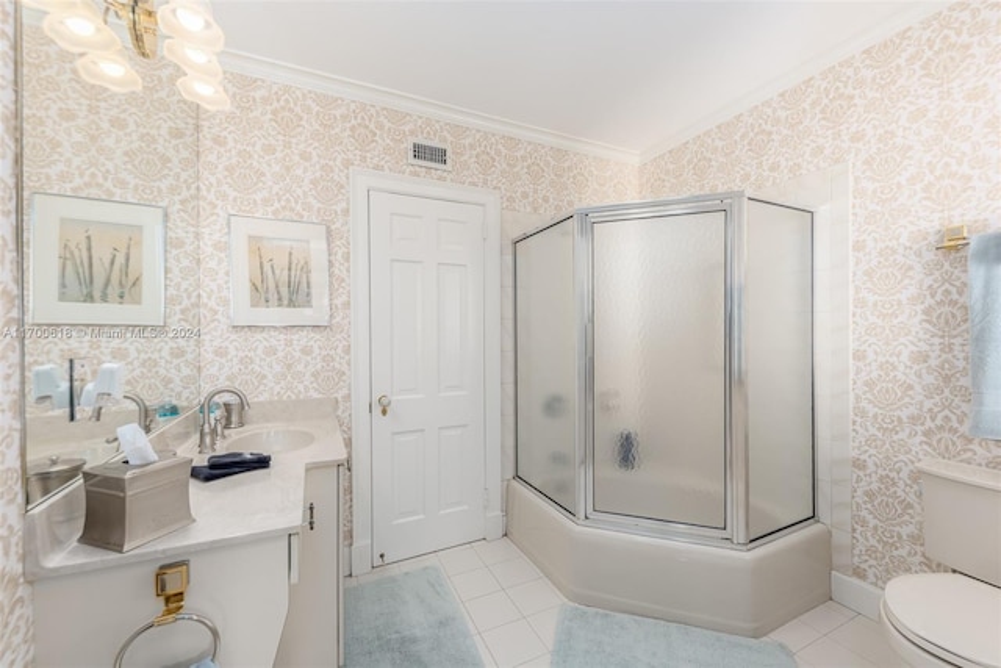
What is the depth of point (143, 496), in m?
0.856
